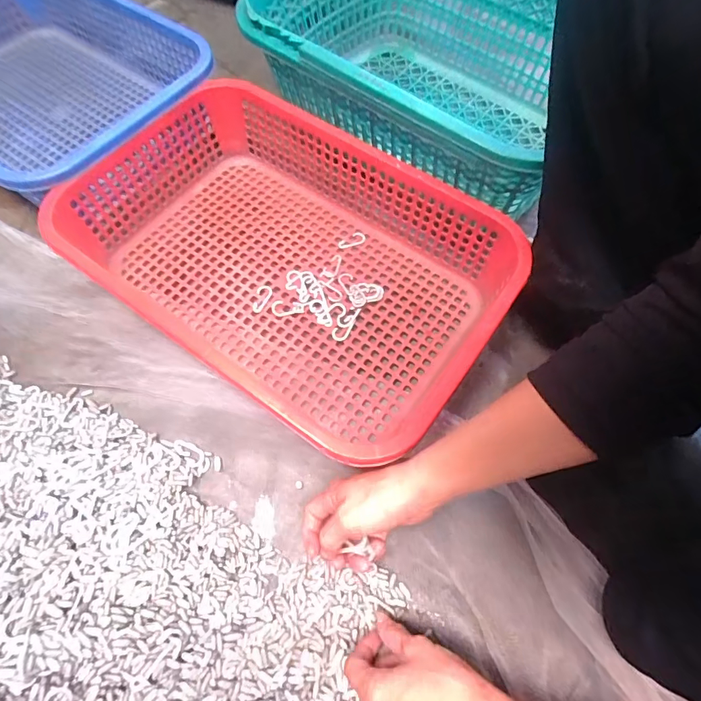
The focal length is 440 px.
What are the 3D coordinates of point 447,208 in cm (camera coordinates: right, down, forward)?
(10.6, -15.5, 48.1)

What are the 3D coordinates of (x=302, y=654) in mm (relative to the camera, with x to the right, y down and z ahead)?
(-41, 262, 377)

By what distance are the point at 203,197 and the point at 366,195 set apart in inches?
8.83

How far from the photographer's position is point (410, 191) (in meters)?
0.496

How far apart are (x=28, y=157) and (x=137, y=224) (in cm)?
20.5

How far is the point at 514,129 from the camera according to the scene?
632mm

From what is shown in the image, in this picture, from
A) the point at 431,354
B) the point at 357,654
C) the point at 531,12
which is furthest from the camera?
the point at 531,12

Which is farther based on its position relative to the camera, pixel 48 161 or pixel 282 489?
pixel 48 161

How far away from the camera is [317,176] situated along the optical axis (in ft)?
1.861

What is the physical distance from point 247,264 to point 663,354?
17.26 inches

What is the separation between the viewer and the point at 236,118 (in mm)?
569

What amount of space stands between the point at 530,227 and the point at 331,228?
0.264 m

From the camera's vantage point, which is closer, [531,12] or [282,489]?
[282,489]

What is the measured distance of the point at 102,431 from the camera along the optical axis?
452 mm

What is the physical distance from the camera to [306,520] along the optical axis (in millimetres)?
383

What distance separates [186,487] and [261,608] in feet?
0.435

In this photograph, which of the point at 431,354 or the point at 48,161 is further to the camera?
the point at 48,161

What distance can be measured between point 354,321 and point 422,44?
0.488 metres

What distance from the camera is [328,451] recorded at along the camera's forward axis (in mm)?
357

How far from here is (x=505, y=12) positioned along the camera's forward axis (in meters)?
0.596

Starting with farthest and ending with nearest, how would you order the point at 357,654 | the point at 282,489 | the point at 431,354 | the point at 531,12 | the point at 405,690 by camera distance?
1. the point at 531,12
2. the point at 431,354
3. the point at 282,489
4. the point at 357,654
5. the point at 405,690

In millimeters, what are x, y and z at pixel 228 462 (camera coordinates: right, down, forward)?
(-124, 114, 449)

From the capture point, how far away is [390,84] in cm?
67.2
